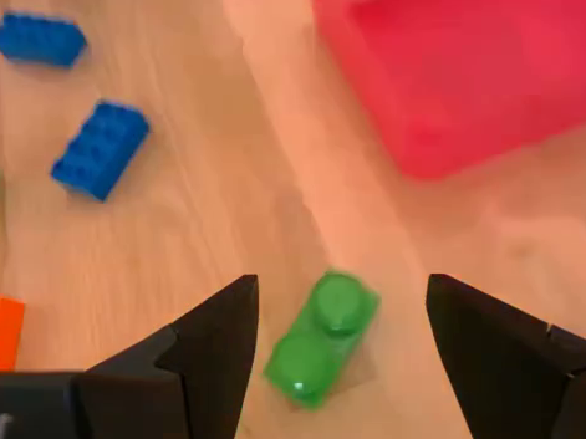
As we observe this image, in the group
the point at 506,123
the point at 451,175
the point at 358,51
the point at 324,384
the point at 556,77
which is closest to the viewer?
the point at 324,384

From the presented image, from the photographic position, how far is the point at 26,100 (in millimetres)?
302

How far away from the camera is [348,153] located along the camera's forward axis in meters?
0.251

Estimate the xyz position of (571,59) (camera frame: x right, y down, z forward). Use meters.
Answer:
(0.185, -0.107, 0.262)

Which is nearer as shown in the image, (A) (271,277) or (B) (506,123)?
(B) (506,123)

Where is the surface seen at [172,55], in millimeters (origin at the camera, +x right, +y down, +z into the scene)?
(-90, -123, 304)

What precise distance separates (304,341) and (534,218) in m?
0.147

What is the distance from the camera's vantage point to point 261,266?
0.742ft

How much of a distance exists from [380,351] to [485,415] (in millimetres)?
126

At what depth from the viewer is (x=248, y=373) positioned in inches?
3.68

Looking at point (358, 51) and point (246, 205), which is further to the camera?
point (246, 205)

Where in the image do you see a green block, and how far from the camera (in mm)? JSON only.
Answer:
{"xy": [321, 340], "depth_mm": 173}

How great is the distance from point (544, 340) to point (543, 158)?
0.676ft

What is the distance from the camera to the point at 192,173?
258 millimetres

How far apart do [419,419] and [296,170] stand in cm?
15.0

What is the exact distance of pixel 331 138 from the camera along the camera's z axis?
25.7cm

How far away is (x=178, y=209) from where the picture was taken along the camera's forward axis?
0.813 ft

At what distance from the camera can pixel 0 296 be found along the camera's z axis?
23.7 cm
